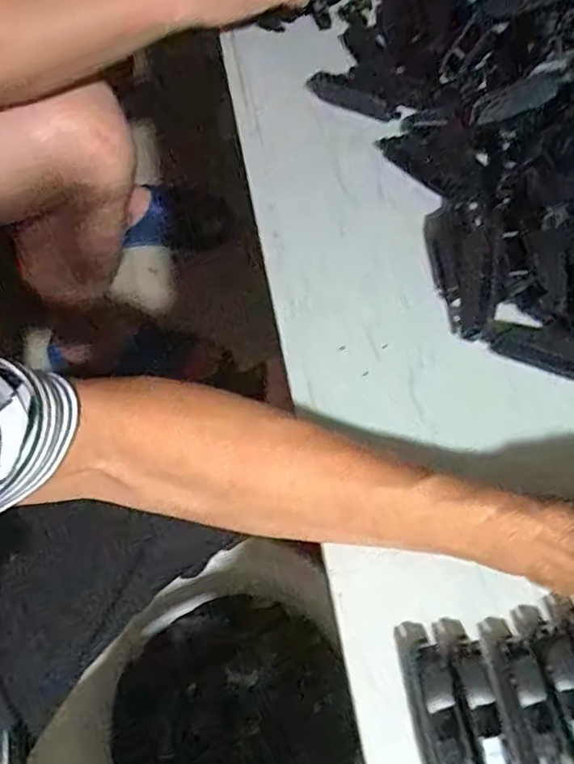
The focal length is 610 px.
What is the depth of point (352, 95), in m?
0.482
